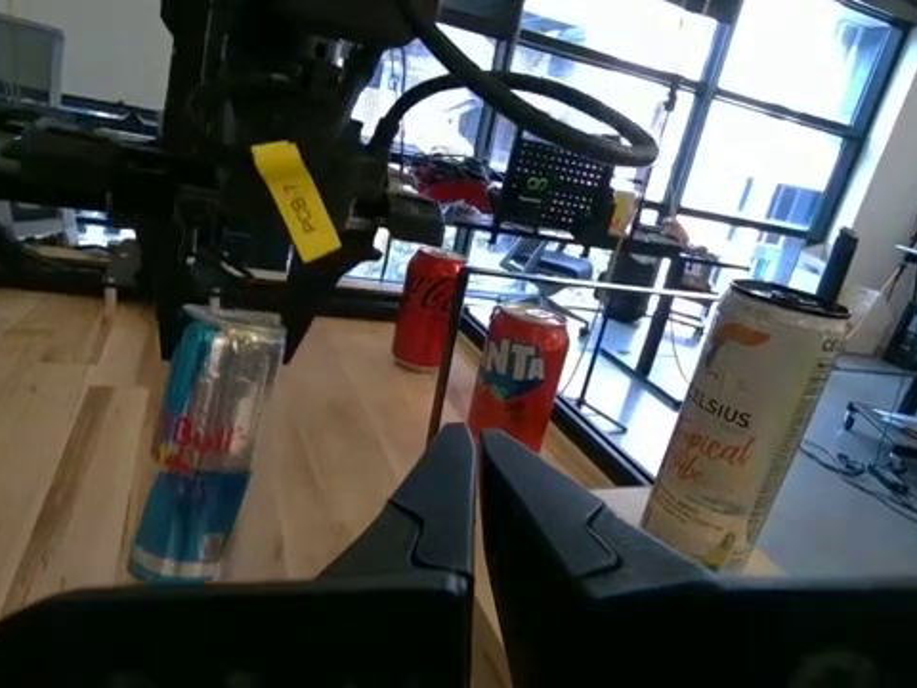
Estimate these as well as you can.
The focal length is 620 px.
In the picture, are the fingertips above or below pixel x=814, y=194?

Below

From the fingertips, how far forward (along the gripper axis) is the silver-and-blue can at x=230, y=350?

Roughly 16.9 cm

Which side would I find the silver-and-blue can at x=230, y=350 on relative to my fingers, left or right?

Left

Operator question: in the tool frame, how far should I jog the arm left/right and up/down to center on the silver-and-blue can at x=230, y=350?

Left: 10.2 cm; down: 4.6 cm

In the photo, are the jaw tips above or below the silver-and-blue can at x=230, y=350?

Below

